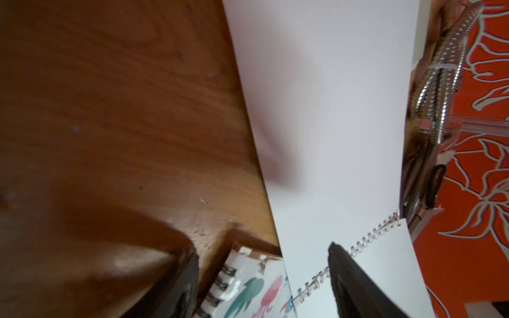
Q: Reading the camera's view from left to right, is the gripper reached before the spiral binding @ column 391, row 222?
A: yes
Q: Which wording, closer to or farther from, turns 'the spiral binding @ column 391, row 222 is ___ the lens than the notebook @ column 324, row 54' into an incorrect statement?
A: closer to
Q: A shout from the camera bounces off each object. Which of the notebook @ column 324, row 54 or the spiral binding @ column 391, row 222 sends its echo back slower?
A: the spiral binding
